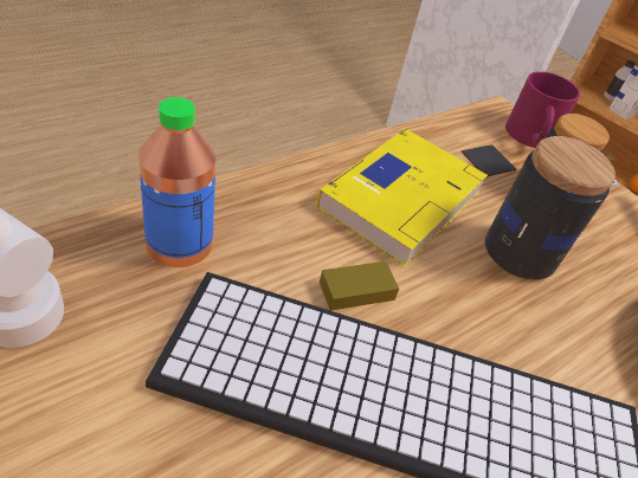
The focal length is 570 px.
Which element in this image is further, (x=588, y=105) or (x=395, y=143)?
(x=588, y=105)

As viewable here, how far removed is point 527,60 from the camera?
176.9 cm

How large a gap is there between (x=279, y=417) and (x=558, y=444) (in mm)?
244

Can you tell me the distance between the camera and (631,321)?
2.080 ft

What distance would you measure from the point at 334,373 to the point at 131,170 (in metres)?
1.667

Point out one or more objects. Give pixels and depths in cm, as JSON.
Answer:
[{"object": "bottle", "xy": [178, 187], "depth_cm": 50.7}, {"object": "keyboard", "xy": [403, 402], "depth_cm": 50.0}, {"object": "jar", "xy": [548, 206], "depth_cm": 57.4}, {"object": "mug", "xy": [540, 107], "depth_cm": 80.3}]

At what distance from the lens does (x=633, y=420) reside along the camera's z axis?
0.528 meters

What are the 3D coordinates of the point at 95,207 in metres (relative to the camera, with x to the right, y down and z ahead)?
(-0.723, -0.102, 1.850)

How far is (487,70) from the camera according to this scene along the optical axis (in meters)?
1.908

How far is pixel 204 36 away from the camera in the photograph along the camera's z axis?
272.2 centimetres

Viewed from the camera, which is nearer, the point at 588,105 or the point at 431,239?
the point at 431,239

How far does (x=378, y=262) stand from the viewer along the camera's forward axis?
63.5cm

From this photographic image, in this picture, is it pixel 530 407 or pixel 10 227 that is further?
pixel 530 407

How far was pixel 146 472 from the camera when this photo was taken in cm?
44.4

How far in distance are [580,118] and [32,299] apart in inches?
25.67

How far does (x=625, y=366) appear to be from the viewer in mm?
589

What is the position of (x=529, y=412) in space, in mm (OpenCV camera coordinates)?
(191, 157, 516)

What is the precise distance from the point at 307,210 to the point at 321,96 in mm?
1941
